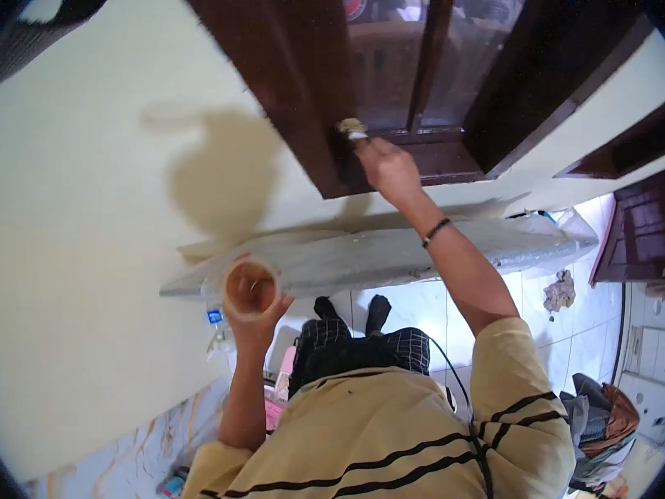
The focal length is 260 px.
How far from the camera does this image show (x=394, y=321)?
1178 millimetres

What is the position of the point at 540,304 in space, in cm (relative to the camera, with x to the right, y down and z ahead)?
(116.2, 30.7, 105.5)

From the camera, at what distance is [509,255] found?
1.512 ft

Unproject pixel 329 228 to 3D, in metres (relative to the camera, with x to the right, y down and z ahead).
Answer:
(-0.010, -0.067, 0.823)

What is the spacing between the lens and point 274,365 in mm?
1192

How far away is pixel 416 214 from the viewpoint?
0.369 m

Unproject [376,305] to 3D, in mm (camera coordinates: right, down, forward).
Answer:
(215, 271, 1215)

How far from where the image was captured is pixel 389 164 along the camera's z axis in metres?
0.348

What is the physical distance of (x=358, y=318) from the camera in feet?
3.985

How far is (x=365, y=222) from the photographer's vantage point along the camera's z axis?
0.838m

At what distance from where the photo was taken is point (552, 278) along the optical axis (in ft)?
3.364

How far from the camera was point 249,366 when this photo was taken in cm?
31.2
